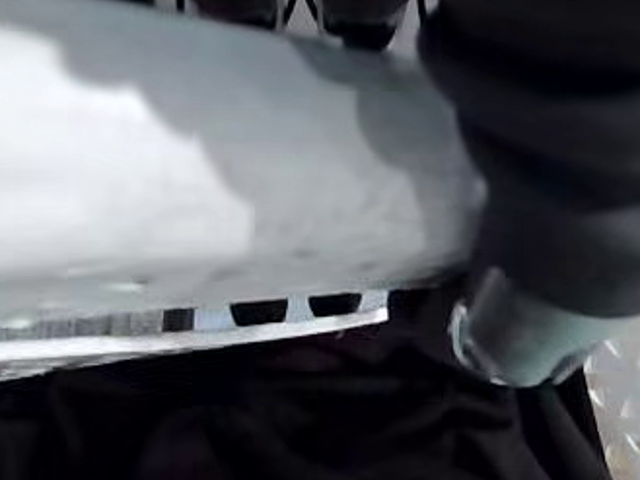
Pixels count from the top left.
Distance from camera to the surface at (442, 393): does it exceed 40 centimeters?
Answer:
Nope.
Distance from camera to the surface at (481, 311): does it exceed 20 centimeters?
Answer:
Nope.
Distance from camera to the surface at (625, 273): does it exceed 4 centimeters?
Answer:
Yep.
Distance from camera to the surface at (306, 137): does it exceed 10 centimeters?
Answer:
Nope.
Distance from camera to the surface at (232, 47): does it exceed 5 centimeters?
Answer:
Yep.
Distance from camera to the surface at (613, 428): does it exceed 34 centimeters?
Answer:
Nope.
